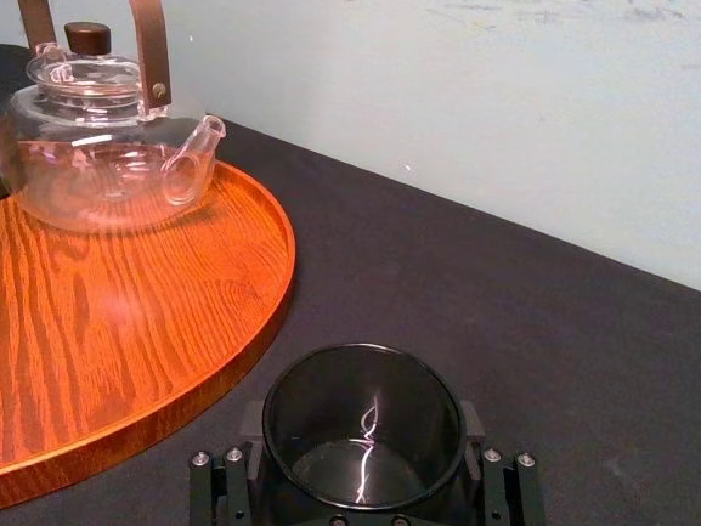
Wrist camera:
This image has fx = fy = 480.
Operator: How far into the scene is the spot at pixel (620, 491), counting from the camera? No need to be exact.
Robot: 8 in
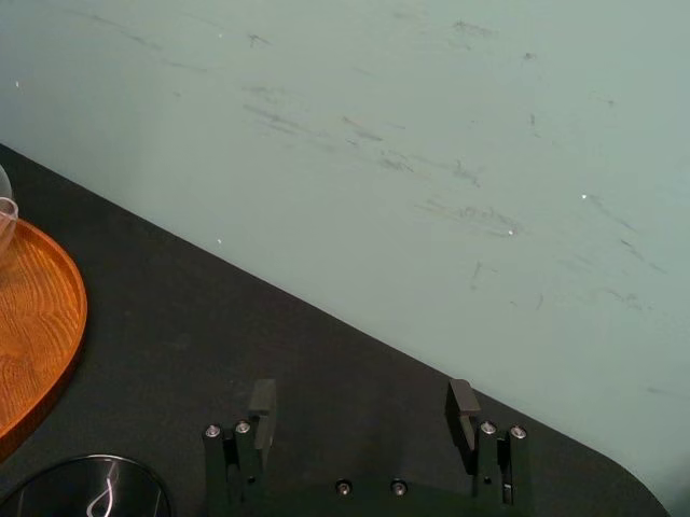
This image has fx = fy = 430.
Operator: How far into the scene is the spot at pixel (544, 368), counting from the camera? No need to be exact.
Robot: 16 in
